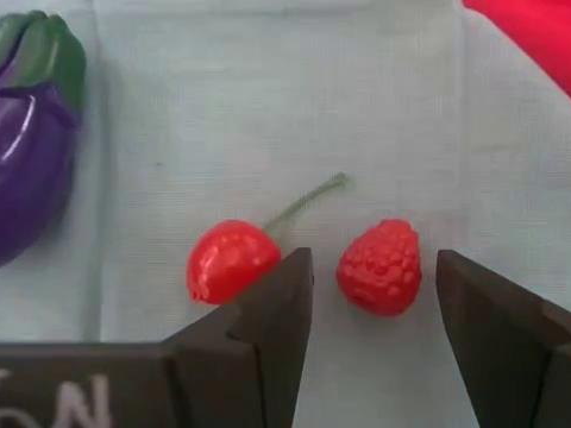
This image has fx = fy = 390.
To line the gripper up with the red cherry at x=231, y=258, it should move 0.038 meters left and 0.010 meters up.
From the end effector fingertips to the red raspberry at x=381, y=268 it is 0.012 meters.
